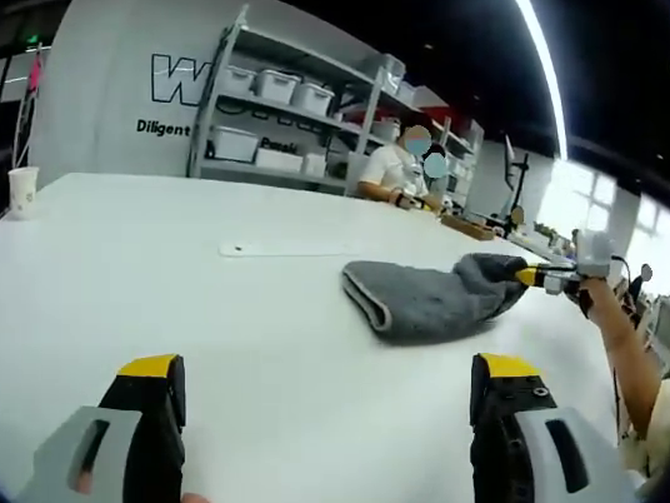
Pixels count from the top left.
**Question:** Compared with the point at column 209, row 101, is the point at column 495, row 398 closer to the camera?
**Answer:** yes

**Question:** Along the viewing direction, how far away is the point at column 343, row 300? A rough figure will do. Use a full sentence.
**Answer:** In this image, the depth of the point at column 343, row 300 is roughly 13in.

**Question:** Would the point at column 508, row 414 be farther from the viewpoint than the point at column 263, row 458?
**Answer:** no

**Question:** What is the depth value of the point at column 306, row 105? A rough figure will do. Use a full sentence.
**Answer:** By my estimate, the point at column 306, row 105 is 79in from the camera.

